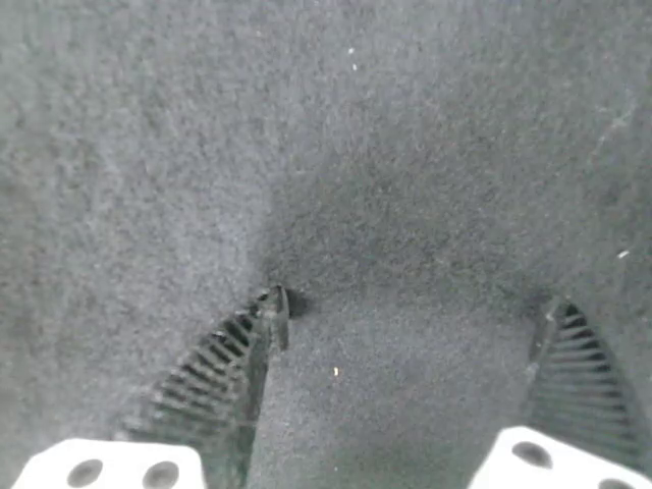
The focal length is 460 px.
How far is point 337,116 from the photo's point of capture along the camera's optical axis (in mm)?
103

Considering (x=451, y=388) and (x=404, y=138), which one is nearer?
(x=404, y=138)

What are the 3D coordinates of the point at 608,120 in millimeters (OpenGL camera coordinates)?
(65, 27, -105)

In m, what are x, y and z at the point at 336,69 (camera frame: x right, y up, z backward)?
(0.003, 0.036, -0.100)

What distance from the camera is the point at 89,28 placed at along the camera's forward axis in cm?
9.6

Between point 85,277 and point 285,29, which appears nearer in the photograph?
point 285,29

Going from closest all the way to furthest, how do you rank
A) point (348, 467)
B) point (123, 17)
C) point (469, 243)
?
point (123, 17) → point (469, 243) → point (348, 467)

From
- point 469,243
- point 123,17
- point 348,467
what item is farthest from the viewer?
point 348,467

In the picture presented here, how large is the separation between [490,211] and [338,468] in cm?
9.1

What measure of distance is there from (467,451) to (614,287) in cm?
6.5

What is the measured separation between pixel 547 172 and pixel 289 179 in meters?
0.061

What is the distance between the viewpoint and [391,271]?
0.388 ft

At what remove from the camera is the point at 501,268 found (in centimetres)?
11.9

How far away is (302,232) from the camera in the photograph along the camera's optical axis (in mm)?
114

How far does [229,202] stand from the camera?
11.0 cm

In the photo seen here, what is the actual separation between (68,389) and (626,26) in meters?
0.164

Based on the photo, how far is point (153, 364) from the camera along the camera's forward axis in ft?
0.417

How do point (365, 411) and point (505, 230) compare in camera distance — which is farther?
point (365, 411)

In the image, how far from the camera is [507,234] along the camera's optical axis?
0.378 ft

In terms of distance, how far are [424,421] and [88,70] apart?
126 mm

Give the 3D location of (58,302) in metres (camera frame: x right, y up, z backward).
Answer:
(-0.067, -0.016, -0.119)

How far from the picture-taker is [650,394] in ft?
0.434
